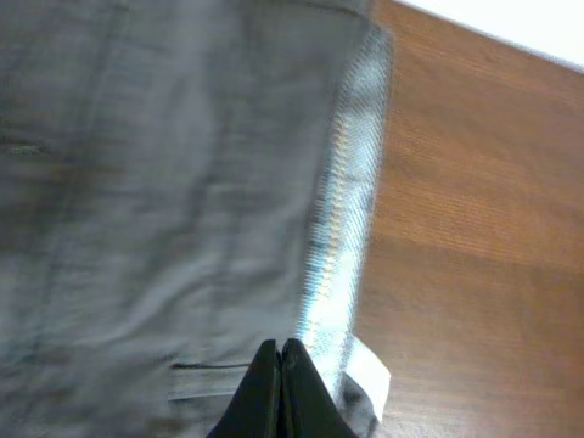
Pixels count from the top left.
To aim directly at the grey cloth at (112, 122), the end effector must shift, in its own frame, up.
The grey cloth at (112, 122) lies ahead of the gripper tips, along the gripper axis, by 117 mm.
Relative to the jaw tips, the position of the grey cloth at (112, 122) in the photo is higher.
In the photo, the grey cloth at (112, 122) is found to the left of the gripper.
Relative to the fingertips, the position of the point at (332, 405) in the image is lower.
